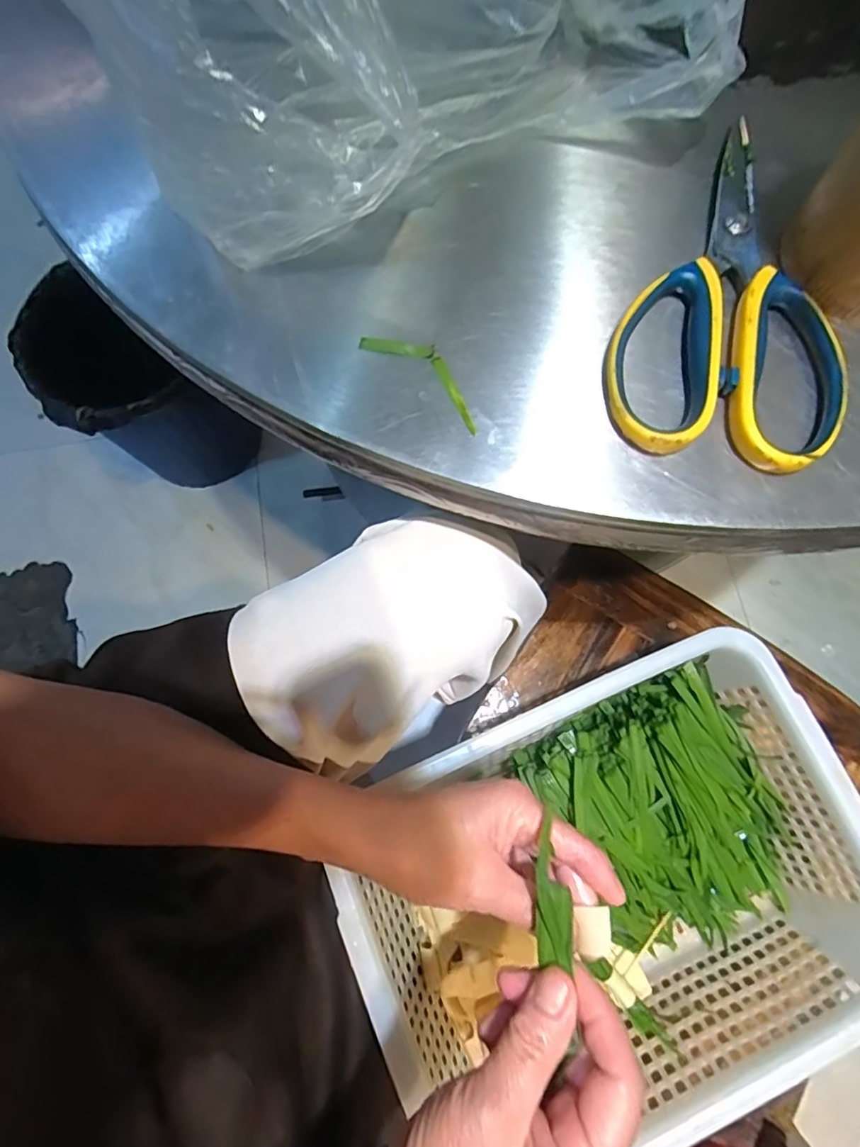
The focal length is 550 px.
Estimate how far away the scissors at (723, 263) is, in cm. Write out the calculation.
Edges: (741, 116), (741, 460)
True size across the line of sight ≈ 16.2 cm
Size in pixels = 460 - 116 = 344 px
Depth = focal length × true size / size in pixels = 550 × 16.2 / 344 = 25.9 cm
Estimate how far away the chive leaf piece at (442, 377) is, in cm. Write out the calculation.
Edges: (361, 337), (476, 427)
True size across the line of sight ≈ 6.8 cm
Size in pixels = √((476 - 361)² + (427 - 337)²) = 146 px
Depth = focal length × true size / size in pixels = 550 × 6.8 / 146 = 25.6 cm
